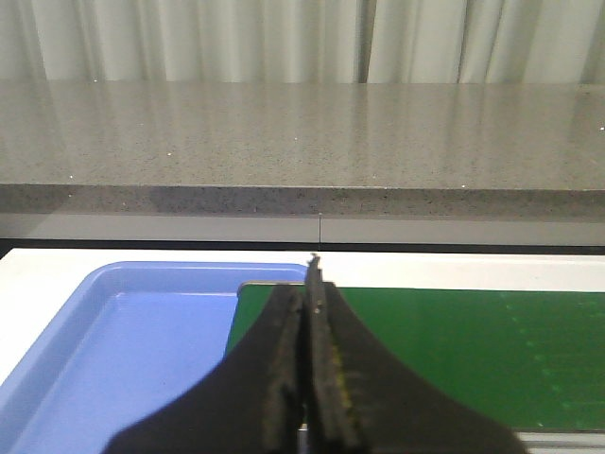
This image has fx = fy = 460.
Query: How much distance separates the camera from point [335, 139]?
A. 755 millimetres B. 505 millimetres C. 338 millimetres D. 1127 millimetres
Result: A.
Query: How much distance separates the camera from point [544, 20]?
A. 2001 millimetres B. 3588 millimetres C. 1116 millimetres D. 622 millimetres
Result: C.
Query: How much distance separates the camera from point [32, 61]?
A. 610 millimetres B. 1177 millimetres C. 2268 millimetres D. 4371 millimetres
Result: B.
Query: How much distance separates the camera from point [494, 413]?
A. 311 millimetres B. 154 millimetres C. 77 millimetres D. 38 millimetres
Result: A.
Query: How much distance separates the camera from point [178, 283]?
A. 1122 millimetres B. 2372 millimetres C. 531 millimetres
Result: C.
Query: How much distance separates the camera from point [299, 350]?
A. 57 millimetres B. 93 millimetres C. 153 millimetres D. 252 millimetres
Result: B.
